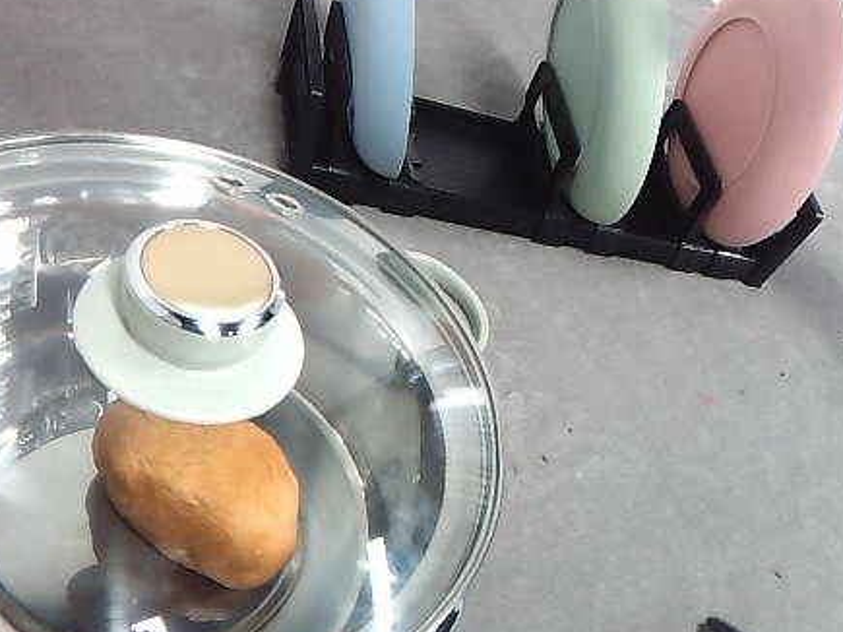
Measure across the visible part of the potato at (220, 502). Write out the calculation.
Actual span: about 7.5 cm
Edge pixels: (106, 483), (297, 515)
Apparent span = sqrt((297 - 106)^2 + (515 - 483)^2) = 194 px
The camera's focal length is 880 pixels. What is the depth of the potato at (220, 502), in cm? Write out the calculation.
Distance = focal length * actual span / apparent span = 880 * 7.5 / 194 = 34.0 cm
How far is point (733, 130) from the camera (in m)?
0.648
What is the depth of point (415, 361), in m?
0.379
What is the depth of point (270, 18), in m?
0.715
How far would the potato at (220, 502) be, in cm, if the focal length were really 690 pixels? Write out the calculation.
Distance = focal length * actual span / apparent span = 690 * 7.5 / 194 = 26.7 cm
